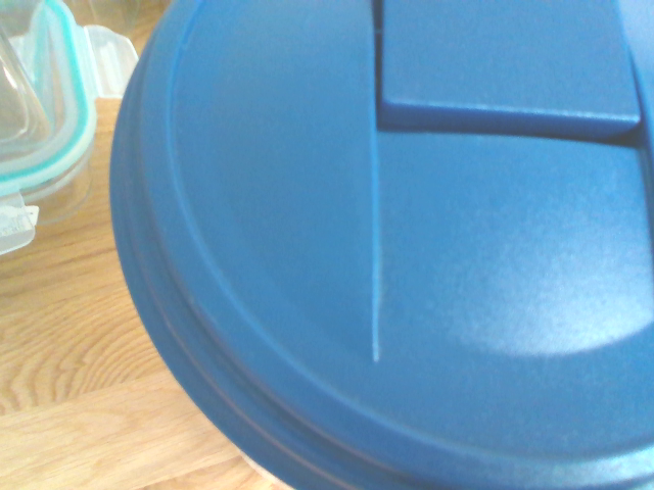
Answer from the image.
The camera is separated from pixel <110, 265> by 34 cm.
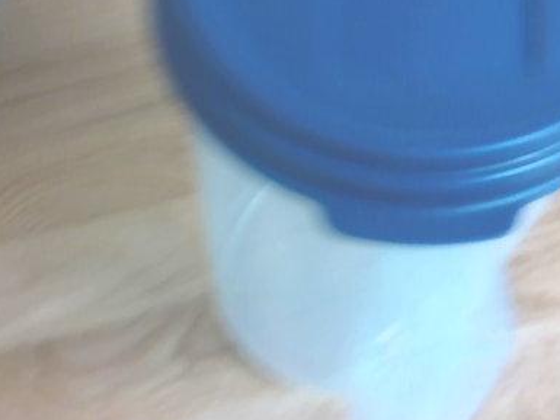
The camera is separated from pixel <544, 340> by 40 cm.
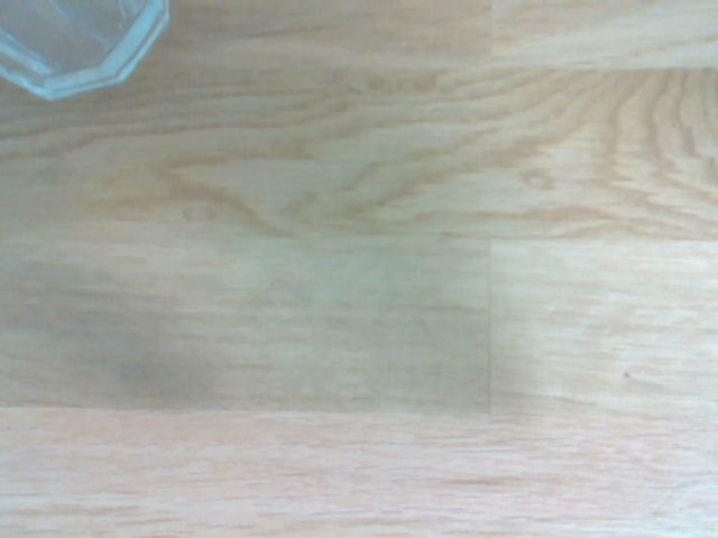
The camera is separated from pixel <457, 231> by 20 cm.
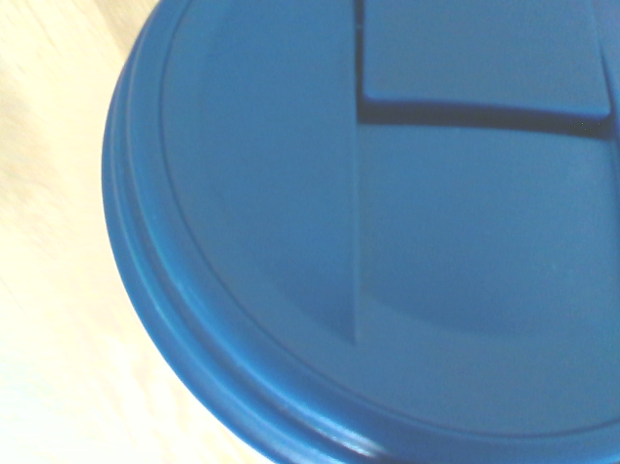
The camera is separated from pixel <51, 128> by 34 cm.
